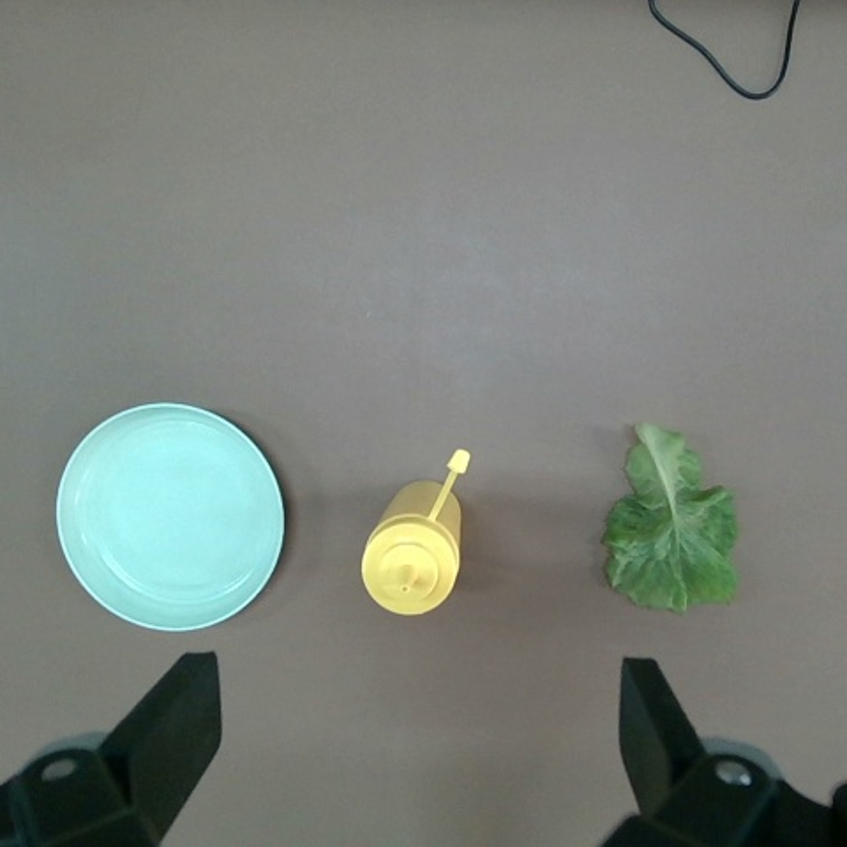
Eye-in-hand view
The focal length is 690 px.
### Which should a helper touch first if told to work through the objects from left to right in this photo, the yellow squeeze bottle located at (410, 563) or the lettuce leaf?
the yellow squeeze bottle

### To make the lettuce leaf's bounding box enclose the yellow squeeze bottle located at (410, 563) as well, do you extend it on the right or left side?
left

